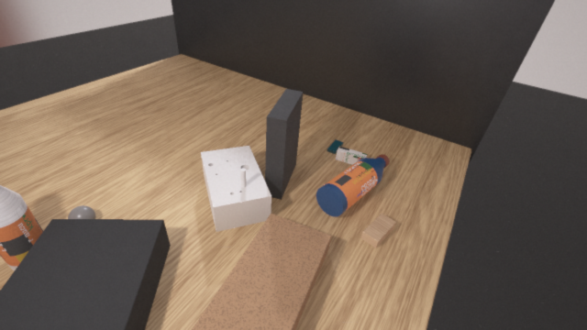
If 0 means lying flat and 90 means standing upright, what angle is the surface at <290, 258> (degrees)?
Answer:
0 deg
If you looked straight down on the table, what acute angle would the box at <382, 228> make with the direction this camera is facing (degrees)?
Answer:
40 deg
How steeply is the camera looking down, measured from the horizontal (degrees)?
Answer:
37 deg
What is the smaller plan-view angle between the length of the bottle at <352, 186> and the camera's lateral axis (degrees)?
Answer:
46 deg
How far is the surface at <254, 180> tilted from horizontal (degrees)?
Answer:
0 deg
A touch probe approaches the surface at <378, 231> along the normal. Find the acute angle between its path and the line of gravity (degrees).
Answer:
1 deg
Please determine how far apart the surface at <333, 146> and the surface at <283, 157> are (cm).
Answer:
25.1 cm
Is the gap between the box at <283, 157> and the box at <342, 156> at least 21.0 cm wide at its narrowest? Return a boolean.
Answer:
false
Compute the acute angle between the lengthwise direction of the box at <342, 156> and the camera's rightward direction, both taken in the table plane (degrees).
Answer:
23 deg
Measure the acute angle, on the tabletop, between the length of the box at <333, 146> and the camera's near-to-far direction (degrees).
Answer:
26 deg
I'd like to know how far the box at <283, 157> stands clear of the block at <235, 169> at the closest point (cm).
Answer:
0.7 cm
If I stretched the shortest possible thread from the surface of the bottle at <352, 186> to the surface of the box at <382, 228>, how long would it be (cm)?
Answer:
4.9 cm
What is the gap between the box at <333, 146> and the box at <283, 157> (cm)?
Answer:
10.0 cm
